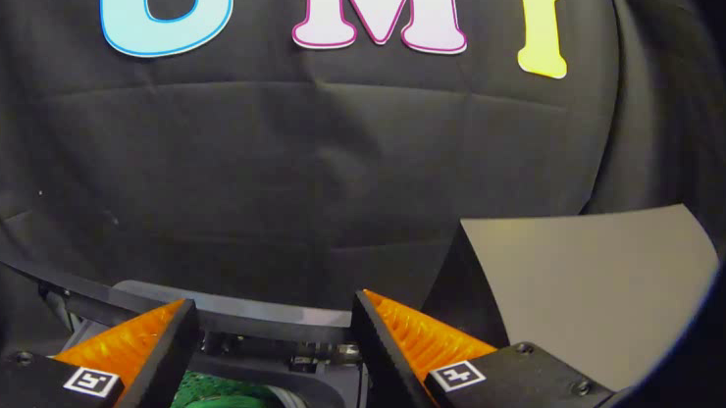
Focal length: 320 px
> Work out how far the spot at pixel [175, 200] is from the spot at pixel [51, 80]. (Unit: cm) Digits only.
41
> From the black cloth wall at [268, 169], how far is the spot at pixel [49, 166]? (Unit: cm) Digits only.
51
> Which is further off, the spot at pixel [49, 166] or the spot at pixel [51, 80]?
spot at pixel [49, 166]
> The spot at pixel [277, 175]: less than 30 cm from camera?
no
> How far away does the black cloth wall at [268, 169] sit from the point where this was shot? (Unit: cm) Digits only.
55
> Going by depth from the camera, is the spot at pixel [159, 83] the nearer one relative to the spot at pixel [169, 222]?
yes
